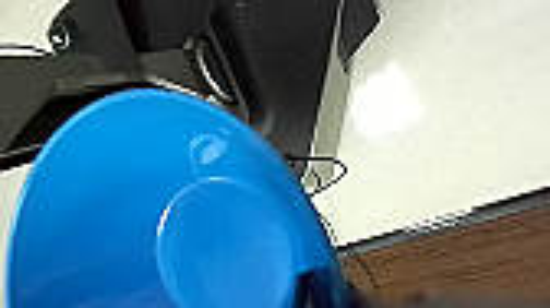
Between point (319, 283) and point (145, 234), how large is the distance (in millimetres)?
121

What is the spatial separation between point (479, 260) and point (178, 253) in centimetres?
83.9

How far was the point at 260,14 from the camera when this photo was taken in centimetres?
46.5

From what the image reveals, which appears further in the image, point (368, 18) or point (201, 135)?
point (368, 18)

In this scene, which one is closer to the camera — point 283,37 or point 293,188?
point 293,188

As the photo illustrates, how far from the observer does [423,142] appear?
72.4cm

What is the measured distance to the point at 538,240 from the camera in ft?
2.26

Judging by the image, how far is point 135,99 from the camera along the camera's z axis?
14.2 centimetres

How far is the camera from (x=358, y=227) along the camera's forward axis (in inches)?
33.10

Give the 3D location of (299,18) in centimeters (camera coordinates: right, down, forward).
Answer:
(3.8, -20.4, 44.2)

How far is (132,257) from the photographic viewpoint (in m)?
0.18

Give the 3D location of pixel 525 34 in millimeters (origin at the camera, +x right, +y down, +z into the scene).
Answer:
(518, -247, 608)

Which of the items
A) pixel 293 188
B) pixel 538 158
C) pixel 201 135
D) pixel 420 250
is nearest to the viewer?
pixel 293 188

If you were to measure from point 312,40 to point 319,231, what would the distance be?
38.1cm

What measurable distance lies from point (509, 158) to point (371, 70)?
370mm

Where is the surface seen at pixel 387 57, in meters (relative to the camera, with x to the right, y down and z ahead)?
(0.270, -0.230, 0.704)

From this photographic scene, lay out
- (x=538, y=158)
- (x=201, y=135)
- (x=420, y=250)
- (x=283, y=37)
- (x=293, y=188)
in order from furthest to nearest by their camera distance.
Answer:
(x=420, y=250), (x=538, y=158), (x=283, y=37), (x=201, y=135), (x=293, y=188)

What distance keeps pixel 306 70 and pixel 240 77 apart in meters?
0.11

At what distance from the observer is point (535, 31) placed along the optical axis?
0.60 meters

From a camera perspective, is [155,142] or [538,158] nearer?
[155,142]

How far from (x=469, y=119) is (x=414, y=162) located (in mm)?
154

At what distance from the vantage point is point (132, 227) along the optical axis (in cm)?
17.8

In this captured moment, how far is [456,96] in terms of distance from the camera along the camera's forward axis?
677mm
